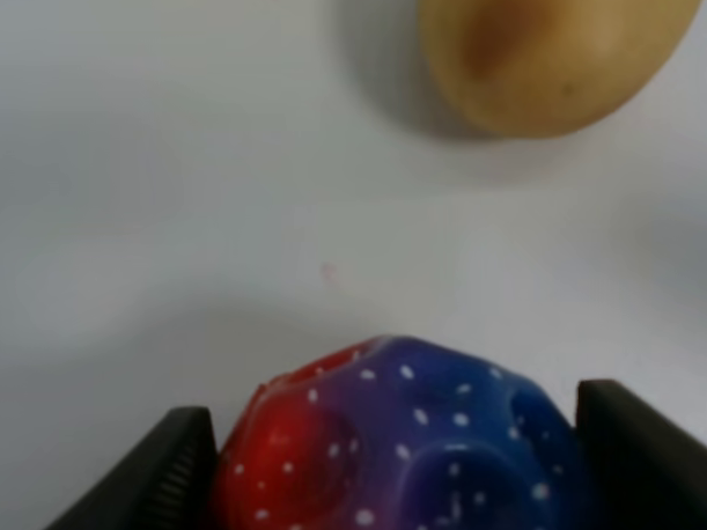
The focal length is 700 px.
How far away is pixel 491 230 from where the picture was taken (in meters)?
0.175

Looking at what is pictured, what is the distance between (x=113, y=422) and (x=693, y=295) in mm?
139

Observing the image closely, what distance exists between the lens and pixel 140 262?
6.70 inches

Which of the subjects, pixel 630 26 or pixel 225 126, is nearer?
pixel 630 26

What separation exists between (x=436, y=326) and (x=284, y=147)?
0.194 feet

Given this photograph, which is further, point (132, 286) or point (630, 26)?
point (132, 286)

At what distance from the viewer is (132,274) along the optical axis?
16.9 centimetres

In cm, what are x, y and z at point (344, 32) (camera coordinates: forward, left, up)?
(18.6, 0.2, 6.1)

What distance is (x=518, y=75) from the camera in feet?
0.468

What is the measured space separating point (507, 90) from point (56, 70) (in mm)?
113

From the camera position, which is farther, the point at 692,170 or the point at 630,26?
the point at 692,170

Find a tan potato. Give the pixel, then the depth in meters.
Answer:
[559,51], 0.135 meters

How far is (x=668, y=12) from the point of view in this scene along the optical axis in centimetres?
13.3

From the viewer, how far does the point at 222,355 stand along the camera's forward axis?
16.5 cm

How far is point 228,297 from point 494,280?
6.4 centimetres

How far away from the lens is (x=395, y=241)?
0.569ft

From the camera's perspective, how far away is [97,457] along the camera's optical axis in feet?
0.519

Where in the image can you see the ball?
(400,447)

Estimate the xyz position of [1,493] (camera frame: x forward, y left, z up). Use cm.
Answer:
(15.5, 7.7, -5.0)
